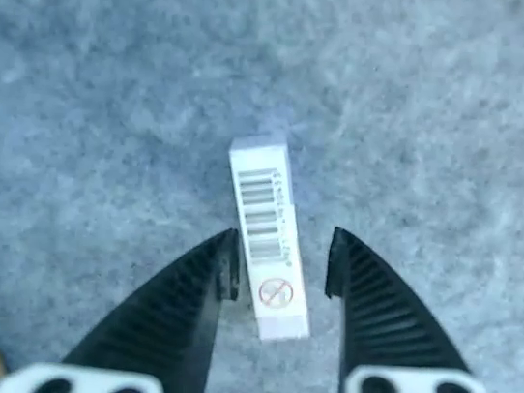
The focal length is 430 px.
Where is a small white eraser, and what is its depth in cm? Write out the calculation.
Pixel: (268, 237)
Opposite edges: (256, 136), (281, 339)
Size in pixels = √((281 − 256)² + (339 − 136)²) = 205 px
True size ≈ 6.3 cm
Depth = focal length × true size / size in pixels = 430 × 6.3 / 205 = 13.2 cm
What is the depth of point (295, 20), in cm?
11.9
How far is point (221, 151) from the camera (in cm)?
13.0
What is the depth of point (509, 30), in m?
0.118
